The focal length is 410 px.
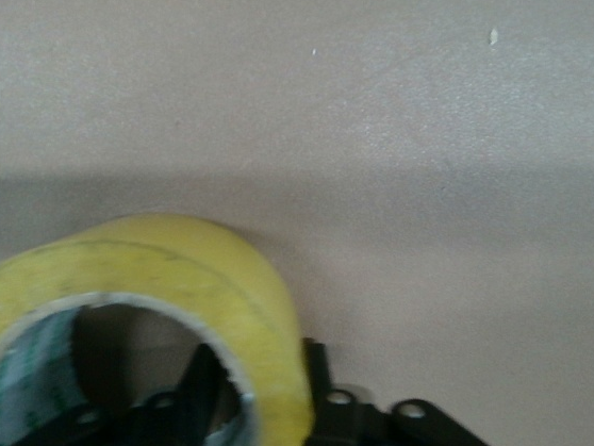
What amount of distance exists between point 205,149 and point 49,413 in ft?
0.325

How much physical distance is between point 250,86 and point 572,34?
109 mm

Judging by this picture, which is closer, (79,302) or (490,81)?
(79,302)

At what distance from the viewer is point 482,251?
0.491 feet

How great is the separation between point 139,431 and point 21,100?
0.115 m

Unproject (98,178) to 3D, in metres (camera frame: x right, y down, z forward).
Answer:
(-0.070, -0.016, 0.142)

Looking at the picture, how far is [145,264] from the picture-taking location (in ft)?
0.309

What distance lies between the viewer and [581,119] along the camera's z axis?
14.3 centimetres

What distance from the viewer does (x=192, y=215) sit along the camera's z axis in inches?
5.72

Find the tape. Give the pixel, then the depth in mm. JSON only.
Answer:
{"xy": [172, 267], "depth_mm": 95}

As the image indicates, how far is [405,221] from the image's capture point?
147 millimetres

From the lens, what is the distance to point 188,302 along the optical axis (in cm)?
9.6

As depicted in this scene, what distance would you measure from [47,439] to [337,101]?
127 millimetres

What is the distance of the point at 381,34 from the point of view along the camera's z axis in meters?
0.137

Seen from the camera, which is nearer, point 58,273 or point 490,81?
point 58,273

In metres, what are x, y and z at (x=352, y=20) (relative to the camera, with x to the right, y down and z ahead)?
(0.019, -0.067, 0.136)

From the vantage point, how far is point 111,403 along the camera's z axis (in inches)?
6.07
